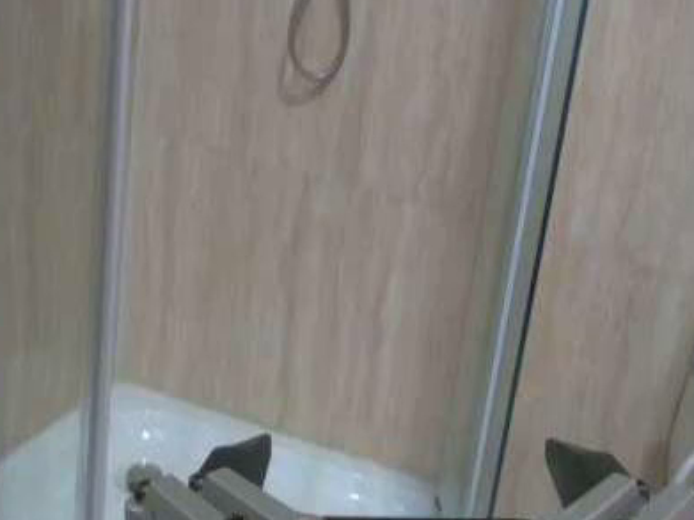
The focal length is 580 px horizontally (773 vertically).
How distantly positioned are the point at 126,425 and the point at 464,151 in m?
0.838

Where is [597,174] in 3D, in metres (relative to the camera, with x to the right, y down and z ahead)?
(0.512, -0.132, 1.149)

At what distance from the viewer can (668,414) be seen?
3.832 feet

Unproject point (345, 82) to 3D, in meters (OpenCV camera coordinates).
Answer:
(-0.001, -0.280, 1.212)

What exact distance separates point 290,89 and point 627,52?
687 millimetres

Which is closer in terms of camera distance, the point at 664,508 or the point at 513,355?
the point at 664,508

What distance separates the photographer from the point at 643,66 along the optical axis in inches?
43.69

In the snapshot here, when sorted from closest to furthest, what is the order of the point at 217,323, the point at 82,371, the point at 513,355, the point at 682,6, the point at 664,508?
the point at 664,508
the point at 82,371
the point at 513,355
the point at 682,6
the point at 217,323

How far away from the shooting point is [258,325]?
1304mm

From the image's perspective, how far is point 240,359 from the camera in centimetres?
132.0

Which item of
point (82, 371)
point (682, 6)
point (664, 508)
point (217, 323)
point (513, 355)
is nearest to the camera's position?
point (664, 508)

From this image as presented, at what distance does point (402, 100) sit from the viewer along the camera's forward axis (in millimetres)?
1195

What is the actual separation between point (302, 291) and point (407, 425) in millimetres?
317

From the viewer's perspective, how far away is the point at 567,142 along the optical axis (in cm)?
113.4

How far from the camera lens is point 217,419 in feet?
4.369

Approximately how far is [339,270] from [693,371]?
0.731 meters

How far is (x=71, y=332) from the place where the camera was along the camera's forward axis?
1.679 feet

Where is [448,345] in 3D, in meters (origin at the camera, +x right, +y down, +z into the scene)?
(0.219, 0.135, 1.230)

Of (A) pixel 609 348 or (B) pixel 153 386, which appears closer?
(A) pixel 609 348

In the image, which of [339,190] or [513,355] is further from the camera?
[339,190]

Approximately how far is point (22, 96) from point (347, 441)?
0.953m

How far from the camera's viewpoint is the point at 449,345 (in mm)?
1230

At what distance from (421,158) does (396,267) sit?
0.179 m
